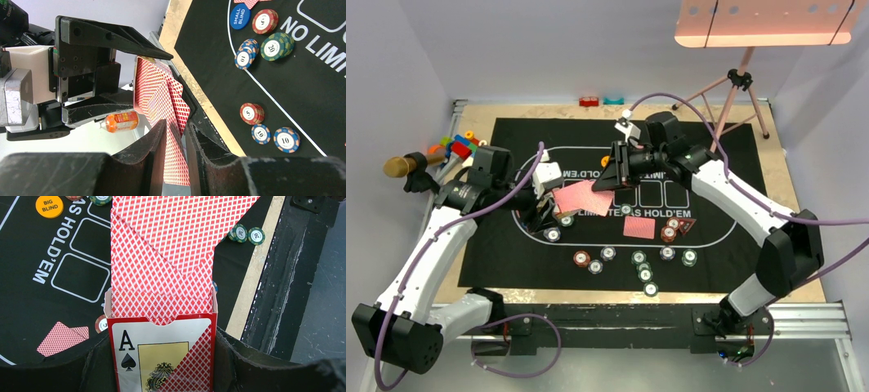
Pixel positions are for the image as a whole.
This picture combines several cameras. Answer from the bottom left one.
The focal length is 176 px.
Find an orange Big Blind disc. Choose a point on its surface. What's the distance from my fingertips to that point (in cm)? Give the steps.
Where the fingertips would meet: pixel (166, 324), depth: about 14.8 cm
Orange Big Blind disc: pixel (49, 206), depth: about 33.7 cm
Ahead = object depth - fingertip depth = 33.7 - 14.8 = 18.9 cm
Right of the fingertips: about -23.8 cm
Down from the fingertips: about -19.7 cm
Total distance = sqrt(ahead^2 + right^2 + down^2) = sqrt(18.9^2 + (-23.8)^2 + (-19.7)^2) = 36.2 cm
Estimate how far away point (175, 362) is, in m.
0.11
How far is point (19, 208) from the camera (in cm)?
33.2
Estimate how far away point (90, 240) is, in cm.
34.1
